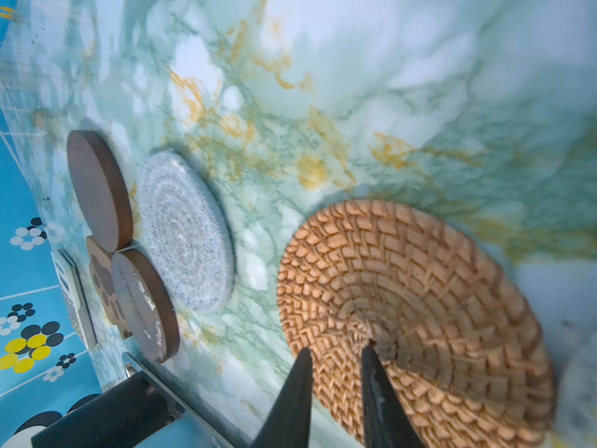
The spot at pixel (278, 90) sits 4.1 inches from the camera.
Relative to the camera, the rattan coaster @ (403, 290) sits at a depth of 3.3 inches.
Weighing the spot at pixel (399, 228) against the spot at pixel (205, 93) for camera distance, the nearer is the spot at pixel (399, 228).
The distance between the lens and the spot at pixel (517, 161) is 2.2 inches.
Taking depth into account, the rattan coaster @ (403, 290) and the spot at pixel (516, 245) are 1.4 inches apart.
